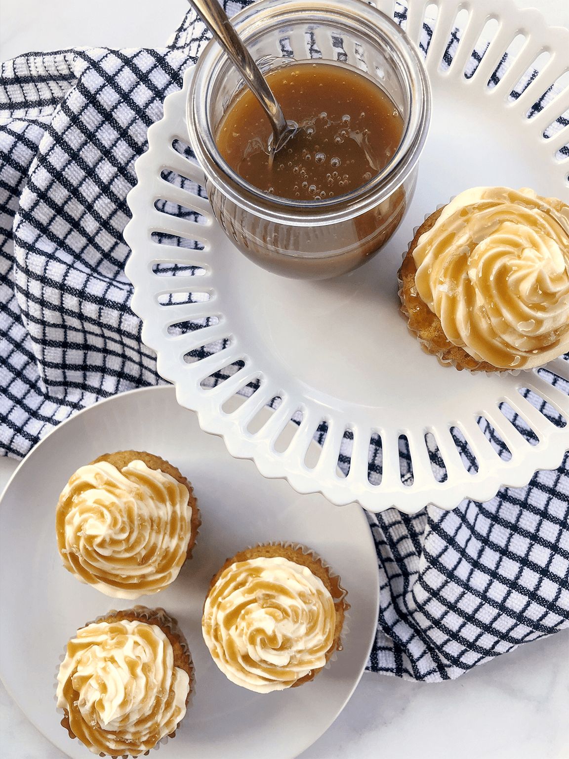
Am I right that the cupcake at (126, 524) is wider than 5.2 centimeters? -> Yes
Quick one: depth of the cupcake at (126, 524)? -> ~19.7 inches
